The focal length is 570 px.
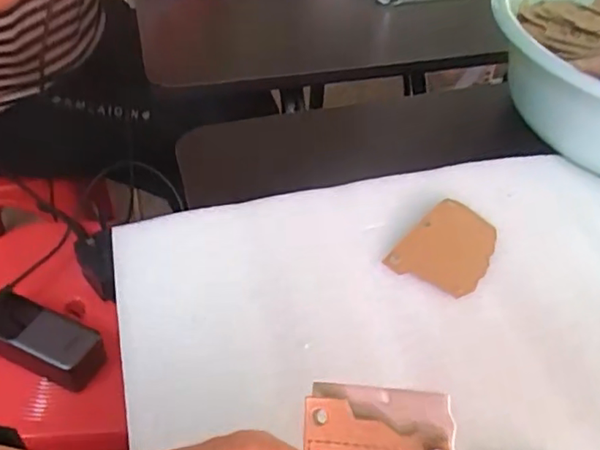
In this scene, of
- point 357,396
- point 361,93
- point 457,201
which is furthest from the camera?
point 361,93

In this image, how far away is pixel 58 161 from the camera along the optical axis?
0.98 m

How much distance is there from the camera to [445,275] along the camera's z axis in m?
0.37

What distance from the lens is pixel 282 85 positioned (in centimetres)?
58.4

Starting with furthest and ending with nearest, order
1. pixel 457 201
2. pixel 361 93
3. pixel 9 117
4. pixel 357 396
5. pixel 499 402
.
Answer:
pixel 9 117 > pixel 361 93 > pixel 457 201 > pixel 499 402 > pixel 357 396

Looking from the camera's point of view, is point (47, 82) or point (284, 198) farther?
point (47, 82)

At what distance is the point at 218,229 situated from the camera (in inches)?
15.22

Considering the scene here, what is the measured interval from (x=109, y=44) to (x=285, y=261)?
0.75 m

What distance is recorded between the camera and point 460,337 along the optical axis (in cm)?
33.9

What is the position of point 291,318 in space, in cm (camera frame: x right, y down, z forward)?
(-0.5, 5.8, 35.1)

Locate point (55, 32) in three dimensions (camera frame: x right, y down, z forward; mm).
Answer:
(-347, -273, 814)

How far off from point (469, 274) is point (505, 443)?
0.11m

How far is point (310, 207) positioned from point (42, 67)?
1.834 feet

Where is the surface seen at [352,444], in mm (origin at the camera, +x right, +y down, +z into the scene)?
(19, 78, 202)

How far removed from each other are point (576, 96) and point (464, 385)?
0.800 ft

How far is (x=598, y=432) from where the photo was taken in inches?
11.73

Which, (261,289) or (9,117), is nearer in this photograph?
(261,289)

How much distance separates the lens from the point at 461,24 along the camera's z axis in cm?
72.2

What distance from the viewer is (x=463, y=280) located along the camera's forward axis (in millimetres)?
365

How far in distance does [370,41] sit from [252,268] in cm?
46.5

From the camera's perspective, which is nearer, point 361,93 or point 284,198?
point 284,198

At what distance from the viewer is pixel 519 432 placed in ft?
0.97

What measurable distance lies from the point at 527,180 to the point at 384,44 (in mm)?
364
